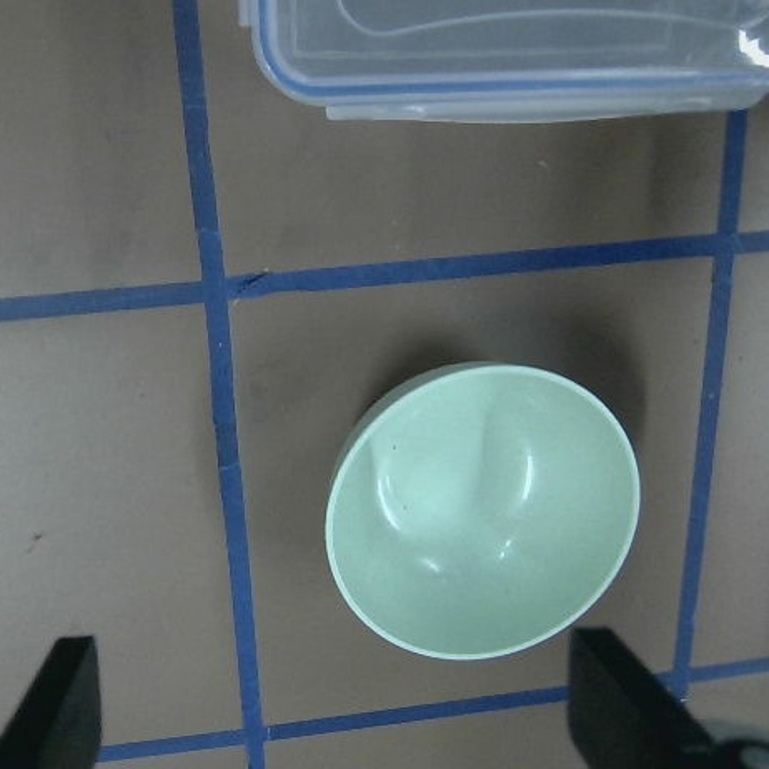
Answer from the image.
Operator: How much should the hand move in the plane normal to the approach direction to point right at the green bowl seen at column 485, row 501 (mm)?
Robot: The alignment correction needed for the green bowl seen at column 485, row 501 in the end effector's frame is 90 millimeters right and 29 millimeters down.
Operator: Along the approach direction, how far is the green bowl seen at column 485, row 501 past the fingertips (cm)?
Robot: In the pointing direction, the distance still to close between the jaws and the green bowl seen at column 485, row 501 is 21.1 centimeters.
